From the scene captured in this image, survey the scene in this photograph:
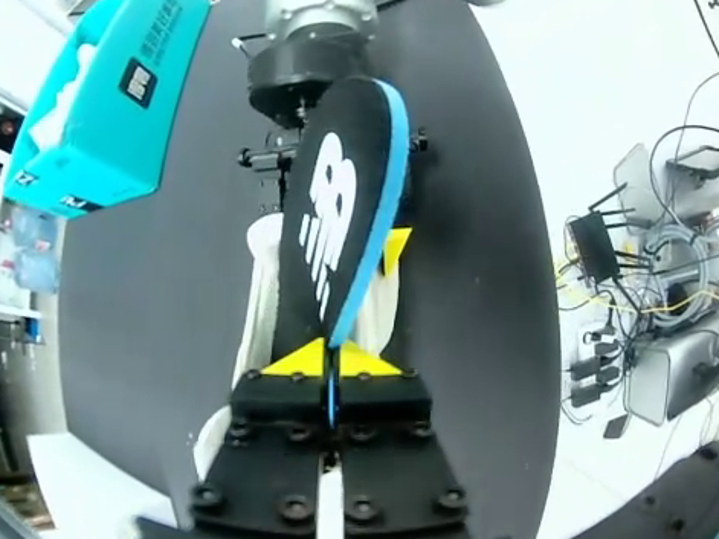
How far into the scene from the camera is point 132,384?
31.2 cm

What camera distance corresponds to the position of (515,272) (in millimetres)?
235

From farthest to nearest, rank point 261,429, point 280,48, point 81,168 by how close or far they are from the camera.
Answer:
point 81,168 → point 280,48 → point 261,429

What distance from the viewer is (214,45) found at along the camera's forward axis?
1.190 ft

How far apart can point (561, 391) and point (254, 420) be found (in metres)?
0.246

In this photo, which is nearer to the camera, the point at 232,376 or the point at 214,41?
the point at 232,376

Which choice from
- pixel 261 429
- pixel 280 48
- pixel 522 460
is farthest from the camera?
pixel 522 460

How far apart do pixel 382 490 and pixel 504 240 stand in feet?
0.739

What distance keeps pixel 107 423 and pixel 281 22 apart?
0.536m

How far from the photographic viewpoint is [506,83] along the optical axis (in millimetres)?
256

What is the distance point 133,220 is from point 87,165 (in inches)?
4.45

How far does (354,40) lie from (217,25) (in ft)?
1.225

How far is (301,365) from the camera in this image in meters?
0.096

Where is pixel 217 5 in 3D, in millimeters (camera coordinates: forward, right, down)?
(389, -247, -470)

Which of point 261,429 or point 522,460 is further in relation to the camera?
point 522,460

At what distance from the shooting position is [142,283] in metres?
0.324

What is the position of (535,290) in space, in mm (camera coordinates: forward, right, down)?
(230, 140, 21)

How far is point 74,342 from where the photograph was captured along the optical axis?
356 mm

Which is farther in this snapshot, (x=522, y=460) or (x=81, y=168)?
(x=81, y=168)

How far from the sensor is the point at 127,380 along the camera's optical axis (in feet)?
1.032

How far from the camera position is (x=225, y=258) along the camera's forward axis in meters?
0.298

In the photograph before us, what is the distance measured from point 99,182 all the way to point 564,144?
128.9cm

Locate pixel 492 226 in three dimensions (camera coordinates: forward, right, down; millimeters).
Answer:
(245, 108, -32)
